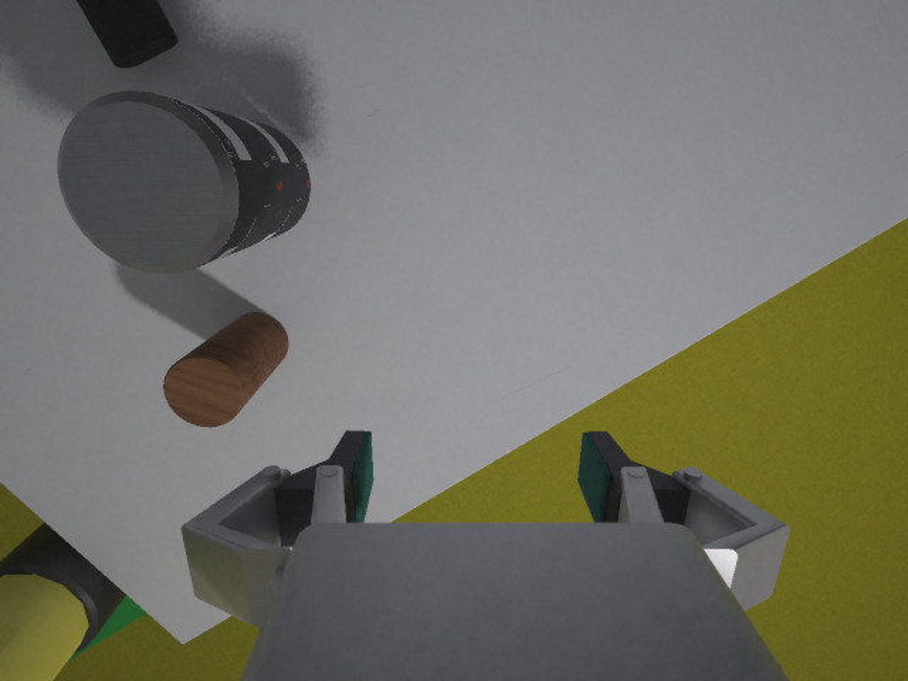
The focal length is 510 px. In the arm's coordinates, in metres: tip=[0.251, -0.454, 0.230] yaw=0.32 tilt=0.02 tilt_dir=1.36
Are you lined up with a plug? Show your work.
Plug: pixel (129, 29)
Going straight down, the gripper lands at: (458, 311)
Offset right in the image ≈ -0.172 m
Offset up in the image ≈ 0.153 m
Image right, in the arm's axes = (cos(yaw), sin(yaw)) = (cos(0.32), sin(0.32)) = (0.949, 0.315)
Image up, in the arm's axes = (-sin(yaw), cos(yaw)) = (-0.315, 0.949)
Move = offset right × image right + offset up × image up = -0.172 × (0.949, 0.315) + 0.153 × (-0.315, 0.949) = (-0.211, 0.091) m
Target = tip + move = (0.251, -0.454) + (-0.211, 0.091) = (0.040, -0.363) m
Distance to move = √((-0.211)² + 0.091²) = 0.230 m
Lined up (within 0.02 m)? 0.230 ≥ 0.02, so no
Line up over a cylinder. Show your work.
Cylinder: pixel (226, 371)
Going straight down, the gripper lands at: (458, 311)
Offset right in the image ≈ -0.117 m
Offset up in the image ≈ -0.010 m
Image right, in the arm's axes = (cos(yaw), sin(yaw)) = (cos(0.32), sin(0.32)) = (0.949, 0.315)
Image up, in the arm's axes = (-sin(yaw), cos(yaw)) = (-0.315, 0.949)
Move = offset right × image right + offset up × image up = -0.117 × (0.949, 0.315) + (-0.010) × (-0.315, 0.949) = (-0.108, -0.046) m
Target = tip + move = (0.251, -0.454) + (-0.108, -0.046) = (0.143, -0.500) m
Distance to move = √((-0.108)² + (-0.046)²) = 0.117 m
Lined up before the move (within 0.02 m)? 0.117 ≥ 0.02, so no
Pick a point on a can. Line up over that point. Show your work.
Can: pixel (178, 180)
Going straight down, the gripper lands at: (458, 311)
Offset right in the image ≈ -0.108 m
Offset up in the image ≈ 0.081 m
Image right, in the arm's axes = (cos(yaw), sin(yaw)) = (cos(0.32), sin(0.32)) = (0.949, 0.315)
Image up, in the arm's axes = (-sin(yaw), cos(yaw)) = (-0.315, 0.949)
Move = offset right × image right + offset up × image up = -0.108 × (0.949, 0.315) + 0.081 × (-0.315, 0.949) = (-0.128, 0.043) m
Target = tip + move = (0.251, -0.454) + (-0.128, 0.043) = (0.123, -0.411) m
Distance to move = √((-0.128)² + 0.043²) = 0.135 m
Lined up before the move (within 0.02 m)? 0.135 ≥ 0.02, so no
